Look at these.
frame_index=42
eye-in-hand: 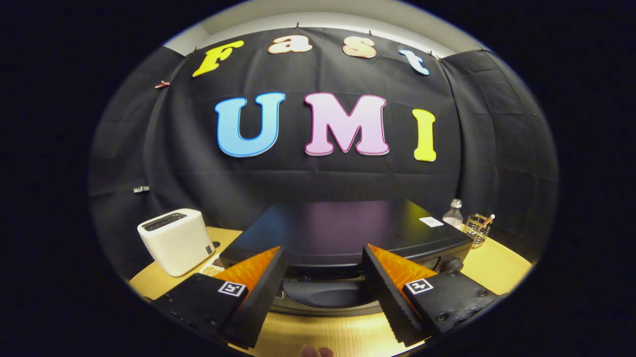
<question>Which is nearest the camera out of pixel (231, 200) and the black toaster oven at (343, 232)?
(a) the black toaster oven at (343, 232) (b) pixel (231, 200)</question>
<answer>a</answer>
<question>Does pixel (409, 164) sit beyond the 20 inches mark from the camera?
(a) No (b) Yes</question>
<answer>b</answer>
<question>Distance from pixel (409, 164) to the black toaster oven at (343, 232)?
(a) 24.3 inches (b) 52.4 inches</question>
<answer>a</answer>
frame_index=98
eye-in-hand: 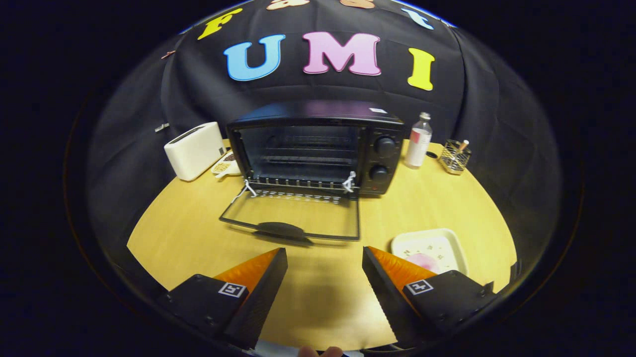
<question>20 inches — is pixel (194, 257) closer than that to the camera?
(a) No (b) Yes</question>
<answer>b</answer>
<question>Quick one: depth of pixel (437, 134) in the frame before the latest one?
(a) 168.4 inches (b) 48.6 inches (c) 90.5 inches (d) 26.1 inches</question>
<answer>d</answer>
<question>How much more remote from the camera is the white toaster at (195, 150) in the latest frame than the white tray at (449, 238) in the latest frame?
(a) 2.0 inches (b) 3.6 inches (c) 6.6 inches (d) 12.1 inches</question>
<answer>c</answer>
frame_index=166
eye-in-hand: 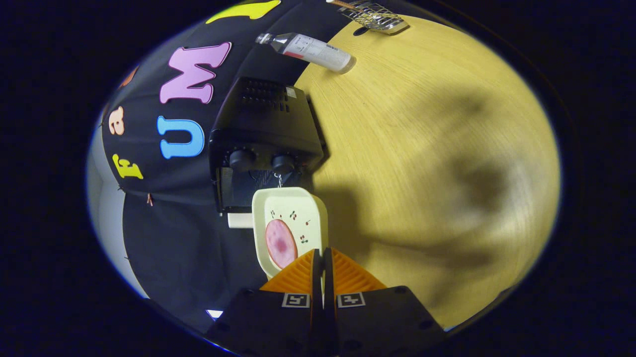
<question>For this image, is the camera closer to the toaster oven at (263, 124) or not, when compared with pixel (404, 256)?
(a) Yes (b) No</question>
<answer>b</answer>
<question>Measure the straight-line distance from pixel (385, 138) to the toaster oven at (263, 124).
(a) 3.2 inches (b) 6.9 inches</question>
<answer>b</answer>
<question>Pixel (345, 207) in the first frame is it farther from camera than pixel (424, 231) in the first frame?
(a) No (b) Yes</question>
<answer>b</answer>
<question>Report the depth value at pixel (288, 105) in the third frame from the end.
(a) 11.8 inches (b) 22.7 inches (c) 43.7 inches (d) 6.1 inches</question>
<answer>b</answer>
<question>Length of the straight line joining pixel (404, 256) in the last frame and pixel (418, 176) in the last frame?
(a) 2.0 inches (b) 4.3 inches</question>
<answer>b</answer>
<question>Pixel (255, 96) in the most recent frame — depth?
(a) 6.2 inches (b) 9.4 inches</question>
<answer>b</answer>
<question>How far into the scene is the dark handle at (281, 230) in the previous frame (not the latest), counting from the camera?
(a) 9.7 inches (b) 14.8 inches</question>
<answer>a</answer>
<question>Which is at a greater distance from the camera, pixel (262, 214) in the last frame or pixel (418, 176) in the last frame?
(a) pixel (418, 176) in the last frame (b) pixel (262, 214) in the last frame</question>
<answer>b</answer>
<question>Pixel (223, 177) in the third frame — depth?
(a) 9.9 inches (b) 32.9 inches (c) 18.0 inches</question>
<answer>a</answer>
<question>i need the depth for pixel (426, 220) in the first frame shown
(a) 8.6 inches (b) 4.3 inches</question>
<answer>a</answer>
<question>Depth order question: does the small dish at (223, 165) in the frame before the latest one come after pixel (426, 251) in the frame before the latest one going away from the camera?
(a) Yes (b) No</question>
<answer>a</answer>
